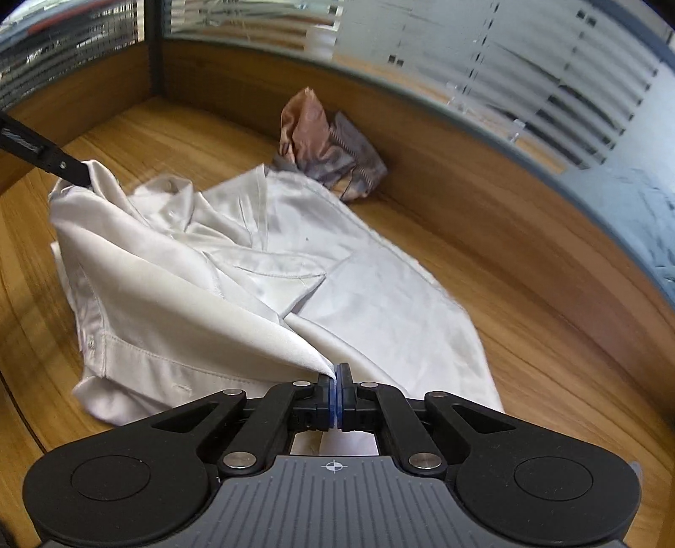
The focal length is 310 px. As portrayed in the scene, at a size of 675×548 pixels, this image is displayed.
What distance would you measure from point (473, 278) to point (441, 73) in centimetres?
23.0

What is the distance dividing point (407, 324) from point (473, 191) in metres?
0.164

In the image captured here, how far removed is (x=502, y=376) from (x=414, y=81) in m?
0.314

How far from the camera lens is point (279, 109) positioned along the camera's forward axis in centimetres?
36.8

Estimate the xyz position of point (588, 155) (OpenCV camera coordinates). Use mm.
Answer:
(265, -140, 228)

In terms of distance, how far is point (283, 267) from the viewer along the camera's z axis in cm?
27.5

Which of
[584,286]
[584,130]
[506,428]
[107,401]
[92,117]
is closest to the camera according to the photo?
[506,428]

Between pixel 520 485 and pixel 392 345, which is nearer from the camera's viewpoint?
pixel 520 485

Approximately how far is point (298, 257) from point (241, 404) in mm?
213

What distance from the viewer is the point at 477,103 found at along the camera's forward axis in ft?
0.865

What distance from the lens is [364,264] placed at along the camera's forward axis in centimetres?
30.0

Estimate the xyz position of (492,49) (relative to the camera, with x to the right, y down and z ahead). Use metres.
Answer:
(0.157, -0.240, 0.218)

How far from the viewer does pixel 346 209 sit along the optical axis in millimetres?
330

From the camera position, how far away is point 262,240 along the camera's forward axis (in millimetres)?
292

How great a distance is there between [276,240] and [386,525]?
277 millimetres

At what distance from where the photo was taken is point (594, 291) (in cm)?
26.8

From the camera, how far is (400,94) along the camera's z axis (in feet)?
0.931

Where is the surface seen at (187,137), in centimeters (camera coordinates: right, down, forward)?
(-21.9, -22.5, 39.2)

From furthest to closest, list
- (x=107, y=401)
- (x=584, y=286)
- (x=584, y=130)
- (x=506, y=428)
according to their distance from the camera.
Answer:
1. (x=584, y=286)
2. (x=584, y=130)
3. (x=107, y=401)
4. (x=506, y=428)

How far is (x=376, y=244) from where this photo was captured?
1.037 feet

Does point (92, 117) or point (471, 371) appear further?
point (92, 117)

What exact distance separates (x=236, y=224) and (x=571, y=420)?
0.406m
